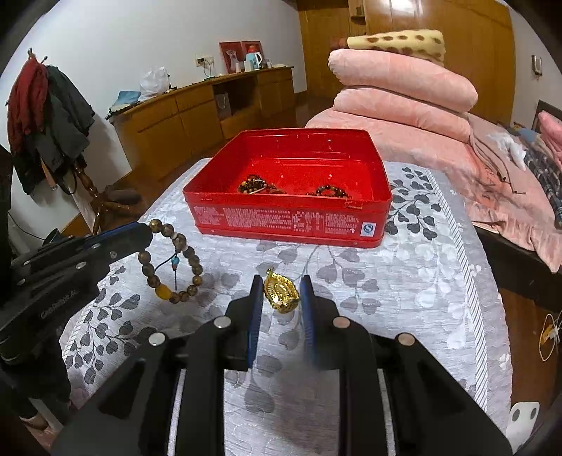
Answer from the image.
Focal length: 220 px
Find the depth of the spot at pixel 291,61. Reply in plain English.
Answer:
Looks like 2749 mm.
Range to the spot at pixel 432,266? Reply in plain English.
Answer:
I'd say 203 mm.
i need the depth for the spot at pixel 365,54
Reply in plain English.
Answer:
The depth is 599 mm.
